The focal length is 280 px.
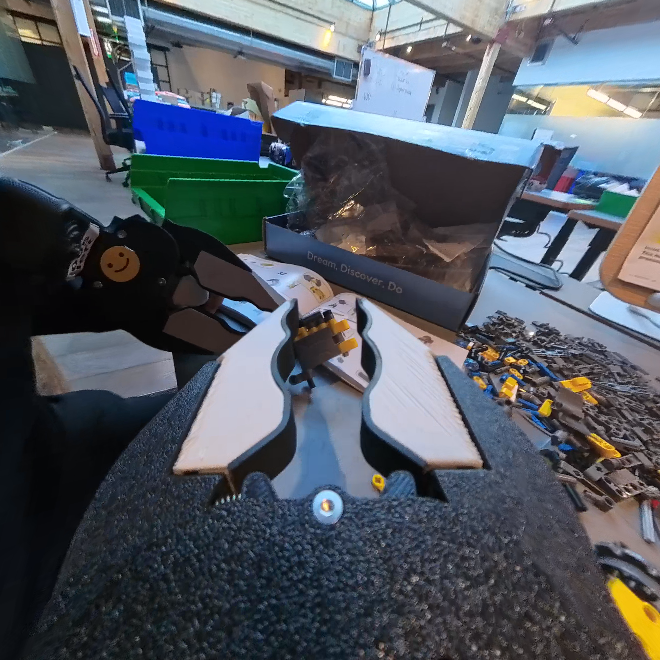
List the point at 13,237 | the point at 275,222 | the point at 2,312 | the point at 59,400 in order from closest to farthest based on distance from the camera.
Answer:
the point at 13,237, the point at 2,312, the point at 59,400, the point at 275,222

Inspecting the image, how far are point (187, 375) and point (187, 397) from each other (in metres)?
0.17

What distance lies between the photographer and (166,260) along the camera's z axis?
0.667ft

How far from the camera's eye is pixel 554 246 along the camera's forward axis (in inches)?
69.22

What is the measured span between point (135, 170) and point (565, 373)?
713 millimetres

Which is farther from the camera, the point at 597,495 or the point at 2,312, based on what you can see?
the point at 597,495

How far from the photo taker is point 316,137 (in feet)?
1.25

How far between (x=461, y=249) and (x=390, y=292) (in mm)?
102

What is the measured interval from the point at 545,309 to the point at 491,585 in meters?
0.52

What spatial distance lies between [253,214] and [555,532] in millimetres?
510

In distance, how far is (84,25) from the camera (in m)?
3.18

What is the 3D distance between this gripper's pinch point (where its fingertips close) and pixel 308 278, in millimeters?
206

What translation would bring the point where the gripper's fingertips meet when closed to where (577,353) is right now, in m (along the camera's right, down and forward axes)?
(0.289, 0.041, 0.170)

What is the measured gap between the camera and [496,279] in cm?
52.8

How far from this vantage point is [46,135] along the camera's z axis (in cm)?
470.7

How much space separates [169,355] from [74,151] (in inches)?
209.96

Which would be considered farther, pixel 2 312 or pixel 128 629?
pixel 2 312

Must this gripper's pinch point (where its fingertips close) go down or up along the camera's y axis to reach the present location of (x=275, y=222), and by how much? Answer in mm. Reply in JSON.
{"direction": "up", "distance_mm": 157}

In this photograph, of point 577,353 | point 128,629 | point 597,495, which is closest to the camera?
point 128,629

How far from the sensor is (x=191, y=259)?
209 mm

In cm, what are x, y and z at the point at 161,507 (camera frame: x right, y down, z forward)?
(-3.3, 3.5, 5.5)

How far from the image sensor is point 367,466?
19.1cm

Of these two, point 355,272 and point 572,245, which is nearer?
point 355,272

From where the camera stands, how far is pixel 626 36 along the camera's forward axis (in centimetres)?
434.6

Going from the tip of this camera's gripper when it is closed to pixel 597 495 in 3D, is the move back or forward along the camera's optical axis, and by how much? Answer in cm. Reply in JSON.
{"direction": "forward", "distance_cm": 3.9}

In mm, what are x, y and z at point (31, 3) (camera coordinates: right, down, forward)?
(-4716, -5156, 4374)

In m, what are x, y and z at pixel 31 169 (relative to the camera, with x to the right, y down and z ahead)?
(-3.583, -1.931, 3.327)
